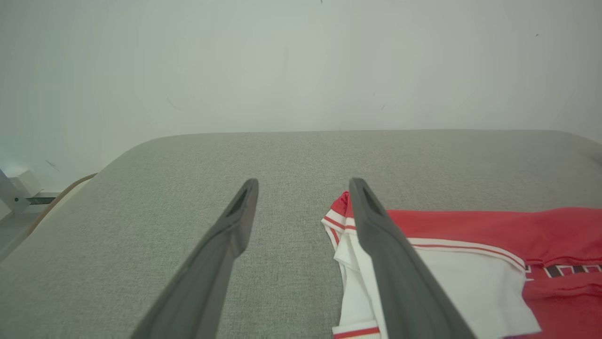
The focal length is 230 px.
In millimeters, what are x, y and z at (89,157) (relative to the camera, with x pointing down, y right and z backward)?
(-67, -644, -670)

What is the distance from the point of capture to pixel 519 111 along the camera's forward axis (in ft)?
2.140

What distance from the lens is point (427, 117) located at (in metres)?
0.655

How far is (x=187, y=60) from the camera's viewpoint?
54.6 cm

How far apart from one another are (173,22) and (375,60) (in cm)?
48.2

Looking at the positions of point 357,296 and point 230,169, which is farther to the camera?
point 230,169

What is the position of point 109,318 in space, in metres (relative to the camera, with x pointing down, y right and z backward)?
(0.117, -0.161, -0.183)

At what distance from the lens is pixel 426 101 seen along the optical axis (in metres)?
0.630

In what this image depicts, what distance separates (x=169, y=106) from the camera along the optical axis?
604 millimetres

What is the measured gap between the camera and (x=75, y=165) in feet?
2.234

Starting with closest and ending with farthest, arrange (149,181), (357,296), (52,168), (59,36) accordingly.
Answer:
(357,296) → (149,181) → (59,36) → (52,168)

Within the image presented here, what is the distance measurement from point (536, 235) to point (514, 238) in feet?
0.094

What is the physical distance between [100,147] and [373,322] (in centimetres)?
83.2

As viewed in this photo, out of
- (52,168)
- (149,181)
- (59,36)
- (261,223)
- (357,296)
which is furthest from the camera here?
(52,168)

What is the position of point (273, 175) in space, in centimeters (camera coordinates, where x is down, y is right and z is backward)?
(-0.7, -4.0, -32.2)

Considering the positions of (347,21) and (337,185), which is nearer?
(337,185)

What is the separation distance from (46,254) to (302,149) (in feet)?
1.140

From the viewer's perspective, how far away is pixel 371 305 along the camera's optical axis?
0.181m

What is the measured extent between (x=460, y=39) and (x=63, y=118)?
106.8 cm

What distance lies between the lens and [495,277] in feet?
0.613

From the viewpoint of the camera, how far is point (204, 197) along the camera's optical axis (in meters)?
0.290

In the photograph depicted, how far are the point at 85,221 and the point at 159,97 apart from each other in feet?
1.400
